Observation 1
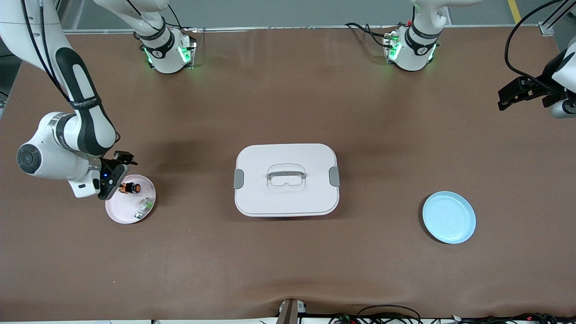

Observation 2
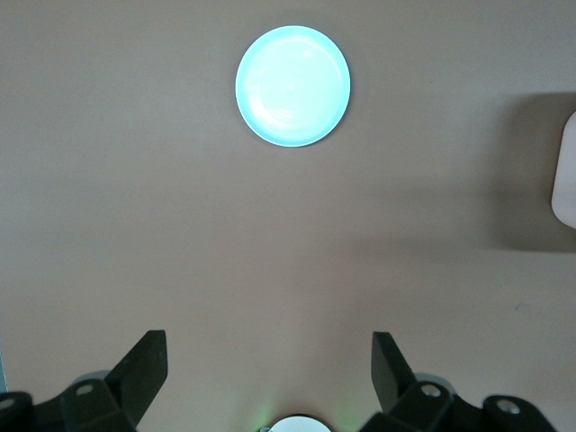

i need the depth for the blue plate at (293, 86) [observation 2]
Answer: 0.569 m.
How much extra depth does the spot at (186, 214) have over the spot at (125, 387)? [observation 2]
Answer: 0.525 m.
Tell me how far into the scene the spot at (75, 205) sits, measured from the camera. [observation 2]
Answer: 0.658 m.
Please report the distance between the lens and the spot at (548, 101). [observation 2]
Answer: 0.543 m.
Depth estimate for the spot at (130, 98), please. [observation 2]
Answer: 0.605 m.
